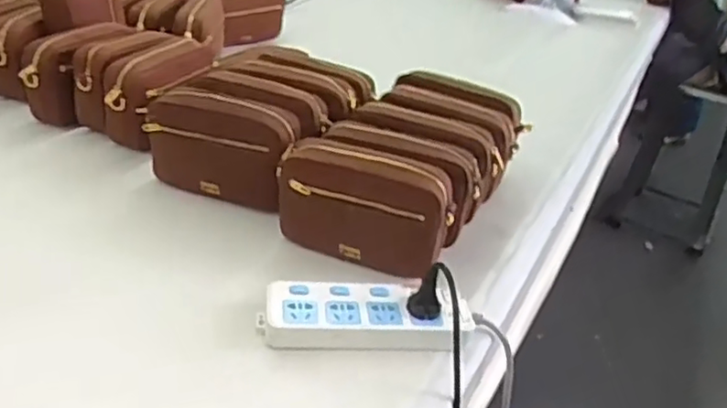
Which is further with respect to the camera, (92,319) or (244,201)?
(244,201)

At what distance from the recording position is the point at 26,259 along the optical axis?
68.0 centimetres

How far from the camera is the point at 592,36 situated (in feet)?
4.911

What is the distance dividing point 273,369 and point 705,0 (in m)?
1.554

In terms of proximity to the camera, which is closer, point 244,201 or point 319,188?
point 319,188

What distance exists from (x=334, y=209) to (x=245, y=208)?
14.9 centimetres

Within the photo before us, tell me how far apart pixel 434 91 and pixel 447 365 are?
1.394 feet

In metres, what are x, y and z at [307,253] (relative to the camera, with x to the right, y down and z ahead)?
(-0.064, 0.056, 0.752)

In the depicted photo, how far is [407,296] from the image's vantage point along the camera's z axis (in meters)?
0.661

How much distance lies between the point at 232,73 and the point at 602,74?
82.8cm

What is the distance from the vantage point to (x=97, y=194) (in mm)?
822

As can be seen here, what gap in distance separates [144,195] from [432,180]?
14.46 inches

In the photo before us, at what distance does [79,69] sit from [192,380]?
20.43 inches

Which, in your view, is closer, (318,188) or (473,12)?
(318,188)

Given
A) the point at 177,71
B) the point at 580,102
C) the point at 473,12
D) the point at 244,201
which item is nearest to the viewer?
the point at 244,201

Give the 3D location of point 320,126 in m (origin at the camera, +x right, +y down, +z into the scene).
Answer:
(-0.053, -0.097, 0.833)

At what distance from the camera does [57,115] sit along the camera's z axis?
3.103 feet

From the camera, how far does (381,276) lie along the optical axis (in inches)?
28.52

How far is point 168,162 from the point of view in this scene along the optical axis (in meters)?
0.826

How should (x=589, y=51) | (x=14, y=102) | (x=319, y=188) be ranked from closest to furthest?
(x=319, y=188), (x=14, y=102), (x=589, y=51)

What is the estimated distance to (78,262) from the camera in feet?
2.248

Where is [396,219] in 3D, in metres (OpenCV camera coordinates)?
(0.034, 0.016, 0.693)

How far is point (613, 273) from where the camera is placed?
1.931m
